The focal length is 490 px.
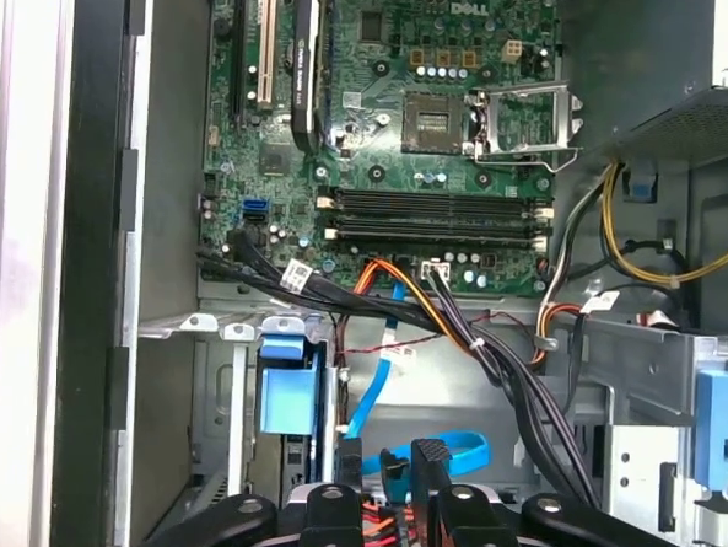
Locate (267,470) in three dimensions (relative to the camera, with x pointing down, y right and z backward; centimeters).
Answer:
(8.3, -4.1, -20.4)

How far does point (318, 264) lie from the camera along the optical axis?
0.342 m

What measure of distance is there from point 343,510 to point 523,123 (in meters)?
0.312

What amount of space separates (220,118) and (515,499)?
0.347m

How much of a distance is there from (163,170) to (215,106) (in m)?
0.104

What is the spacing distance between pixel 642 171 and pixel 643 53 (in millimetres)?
114

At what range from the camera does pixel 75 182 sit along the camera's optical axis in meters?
0.180

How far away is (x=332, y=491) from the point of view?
0.116 m

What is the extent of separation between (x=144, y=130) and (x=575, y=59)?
0.292 metres

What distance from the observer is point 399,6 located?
13.65 inches

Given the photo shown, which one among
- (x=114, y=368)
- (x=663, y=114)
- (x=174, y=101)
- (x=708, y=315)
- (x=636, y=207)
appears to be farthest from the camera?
(x=636, y=207)

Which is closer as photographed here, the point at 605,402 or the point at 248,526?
the point at 248,526

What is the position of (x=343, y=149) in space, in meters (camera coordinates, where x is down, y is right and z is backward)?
(-0.087, -0.015, -0.343)

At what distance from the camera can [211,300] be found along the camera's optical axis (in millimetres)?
350

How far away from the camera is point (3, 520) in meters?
0.351

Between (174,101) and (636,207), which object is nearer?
(174,101)

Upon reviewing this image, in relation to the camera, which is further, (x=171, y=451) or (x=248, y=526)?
(x=171, y=451)

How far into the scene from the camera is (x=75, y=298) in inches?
7.11

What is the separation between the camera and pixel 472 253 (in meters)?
0.342

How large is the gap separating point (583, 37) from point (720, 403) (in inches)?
9.89

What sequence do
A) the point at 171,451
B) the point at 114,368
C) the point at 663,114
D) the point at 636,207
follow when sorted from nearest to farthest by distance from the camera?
the point at 114,368, the point at 663,114, the point at 171,451, the point at 636,207

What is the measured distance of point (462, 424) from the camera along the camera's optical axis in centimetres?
36.3

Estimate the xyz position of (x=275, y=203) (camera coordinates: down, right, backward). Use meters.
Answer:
(-0.049, -0.062, -0.343)
